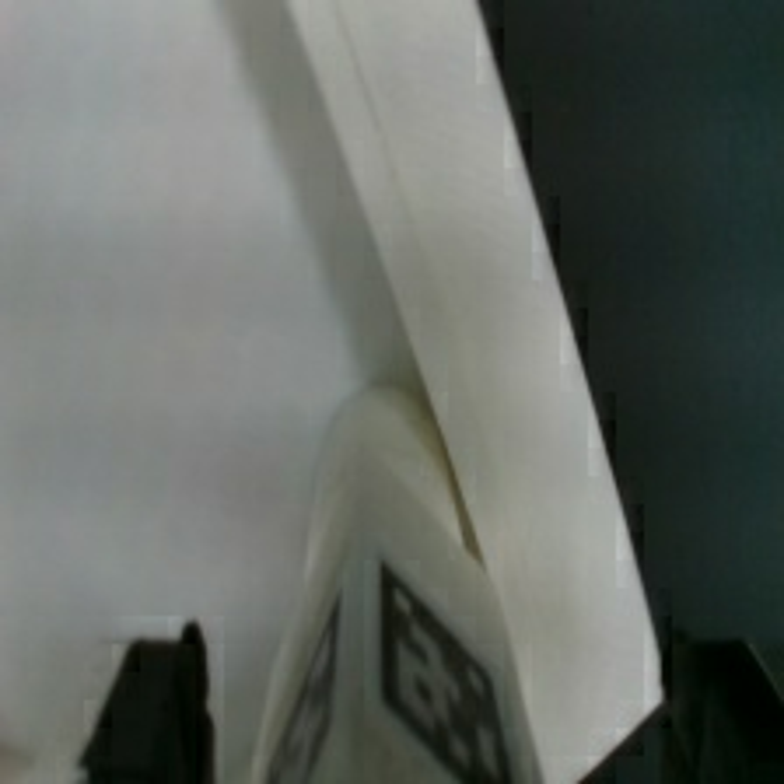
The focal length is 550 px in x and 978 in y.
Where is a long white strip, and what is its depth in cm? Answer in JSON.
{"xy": [411, 92], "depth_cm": 9.6}
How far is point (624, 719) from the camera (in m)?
0.121
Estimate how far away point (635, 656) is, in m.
0.119
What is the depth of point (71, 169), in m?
0.120
